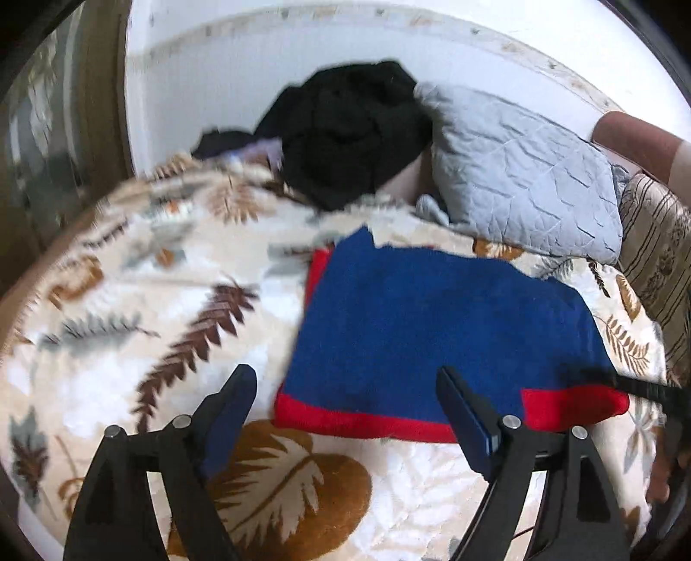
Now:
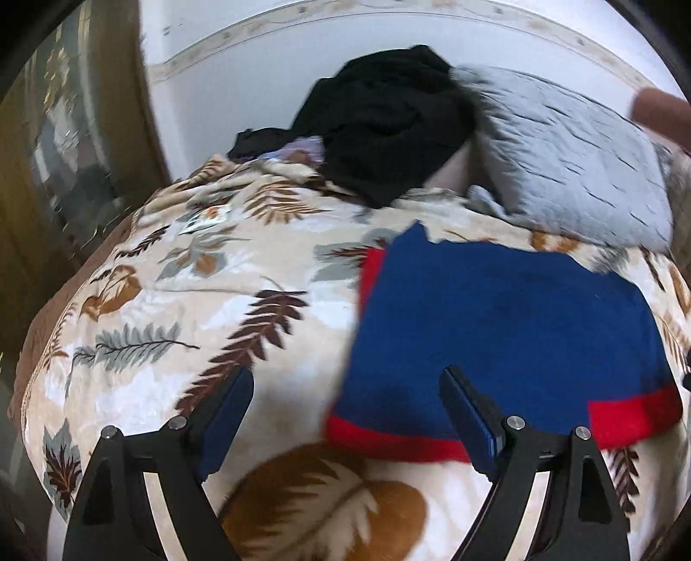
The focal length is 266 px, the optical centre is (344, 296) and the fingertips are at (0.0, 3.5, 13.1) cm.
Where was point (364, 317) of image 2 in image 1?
[310, 311]
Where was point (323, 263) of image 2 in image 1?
[275, 261]
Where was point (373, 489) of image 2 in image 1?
[319, 461]
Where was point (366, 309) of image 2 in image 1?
[313, 303]
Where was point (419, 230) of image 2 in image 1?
[366, 234]
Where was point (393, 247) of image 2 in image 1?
[340, 249]
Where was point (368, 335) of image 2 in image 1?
[314, 326]
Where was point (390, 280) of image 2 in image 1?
[336, 279]
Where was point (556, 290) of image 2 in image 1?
[496, 293]
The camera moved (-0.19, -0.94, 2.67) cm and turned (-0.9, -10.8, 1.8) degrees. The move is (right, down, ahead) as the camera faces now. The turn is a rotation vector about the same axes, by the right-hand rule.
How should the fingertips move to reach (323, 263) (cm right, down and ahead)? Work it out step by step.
Same point in image 1: (275, 261)
Lens distortion: small
Without the rotation = (275, 261) rotated by (0.9, 10.8, -1.8) degrees = (325, 259)
Shift in y = 259 - 263 = -4 px, too small to triangulate
Depth ≈ 31.9 cm
Right of the camera = (x - centre x) × depth / focal length = (323 - 344) × 31.9 / 266 = -2.5 cm
Down from the camera = (y - centre y) × depth / focal length = (263 - 296) × 31.9 / 266 = -4.0 cm
Offset = (right, down, depth) - fingertips = (-2.5, -4.0, 31.9) - (0.0, 3.5, 13.1) = (-2.5, -7.5, 18.8) cm
Would closing now pinch that exact spot? no
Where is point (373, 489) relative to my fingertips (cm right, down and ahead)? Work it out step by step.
Same point in image 1: (319, 461)
Lens distortion: too large to triangulate
Depth ≈ 14.1 cm
Right of the camera ≈ 1.9 cm
Down from the camera ≈ 12.8 cm
Offset = (right, down, depth) - fingertips = (1.9, 12.8, 14.1) - (0.0, 3.5, 13.1) = (1.9, 9.3, 1.0) cm
Would closing now pinch that exact spot? no
